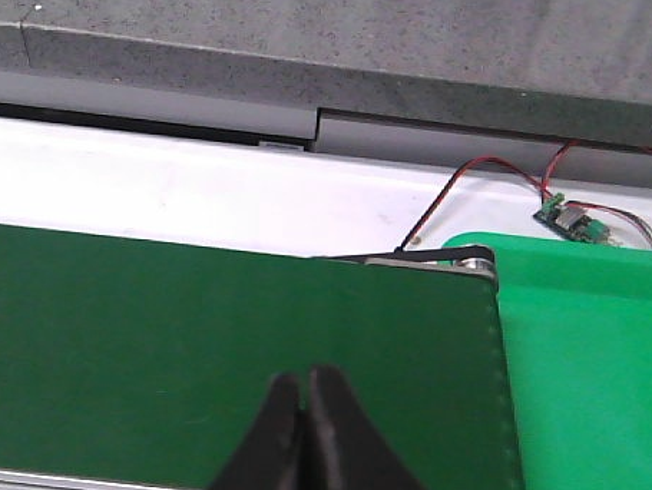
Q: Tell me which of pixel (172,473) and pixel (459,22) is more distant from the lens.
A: pixel (459,22)
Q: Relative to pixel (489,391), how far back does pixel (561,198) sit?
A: 203 millimeters
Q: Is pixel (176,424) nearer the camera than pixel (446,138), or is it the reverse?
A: pixel (176,424)
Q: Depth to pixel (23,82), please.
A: 563 millimeters
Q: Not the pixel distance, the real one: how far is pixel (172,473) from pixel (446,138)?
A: 366 millimeters
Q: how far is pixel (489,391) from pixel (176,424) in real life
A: 157 millimeters
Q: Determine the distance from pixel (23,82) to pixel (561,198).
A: 440 millimeters
